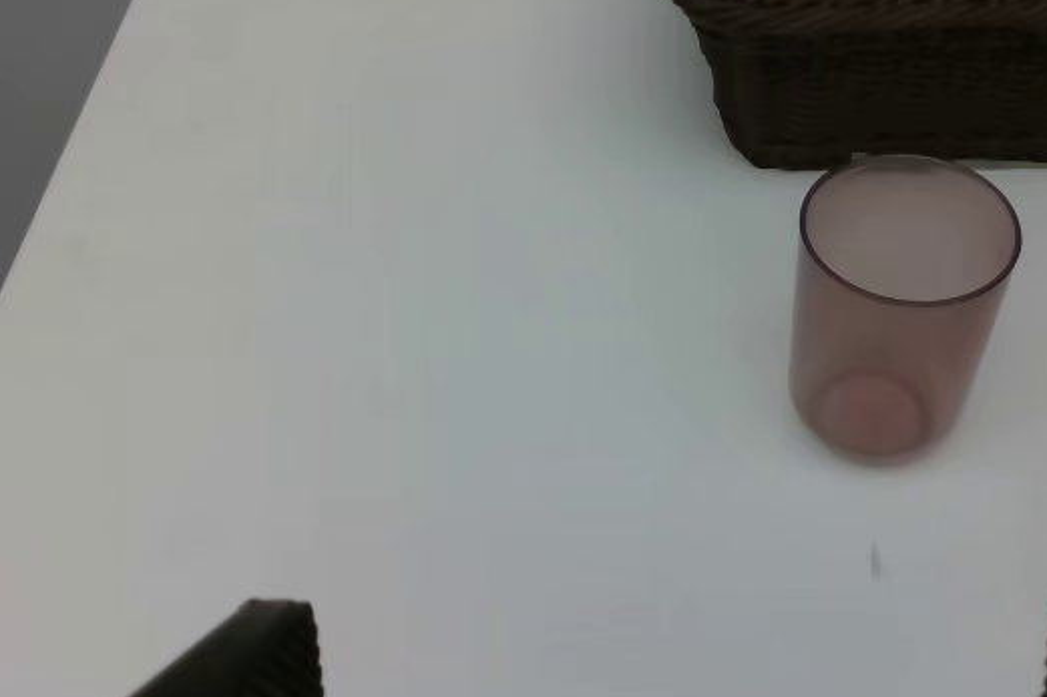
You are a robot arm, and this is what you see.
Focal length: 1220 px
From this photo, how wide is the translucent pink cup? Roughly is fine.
6 cm
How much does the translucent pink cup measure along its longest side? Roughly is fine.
10 cm
